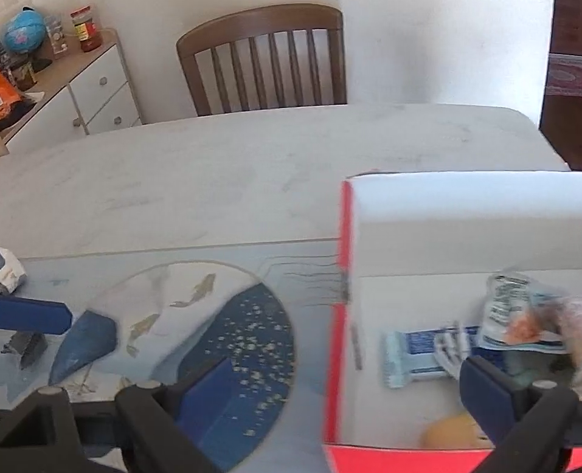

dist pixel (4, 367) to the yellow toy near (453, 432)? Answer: ~439 mm
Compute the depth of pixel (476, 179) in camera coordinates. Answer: ~323 mm
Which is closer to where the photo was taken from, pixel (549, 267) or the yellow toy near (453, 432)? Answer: the yellow toy near (453, 432)
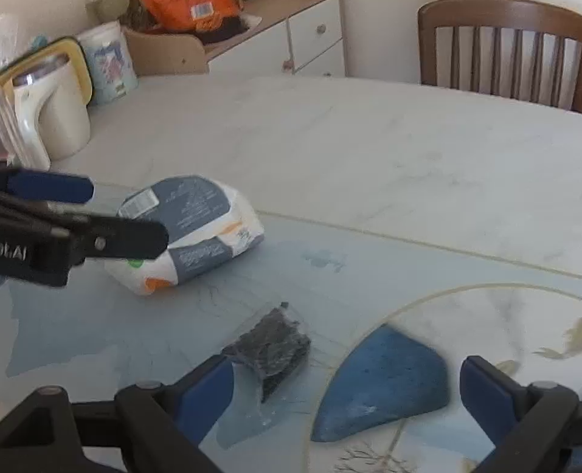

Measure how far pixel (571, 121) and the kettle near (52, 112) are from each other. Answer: ~666 mm
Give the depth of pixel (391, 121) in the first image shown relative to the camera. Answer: ~612 mm
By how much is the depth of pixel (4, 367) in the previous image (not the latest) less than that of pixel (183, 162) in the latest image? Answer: 104 mm
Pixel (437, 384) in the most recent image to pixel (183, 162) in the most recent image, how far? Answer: ~374 mm
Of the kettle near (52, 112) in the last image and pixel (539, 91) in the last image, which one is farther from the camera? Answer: pixel (539, 91) in the last image
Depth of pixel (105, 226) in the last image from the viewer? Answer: ~183 mm
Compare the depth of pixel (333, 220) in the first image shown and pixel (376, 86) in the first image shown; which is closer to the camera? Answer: pixel (333, 220) in the first image shown
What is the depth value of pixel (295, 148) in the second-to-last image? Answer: ~593 mm
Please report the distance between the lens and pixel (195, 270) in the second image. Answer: ~334 mm
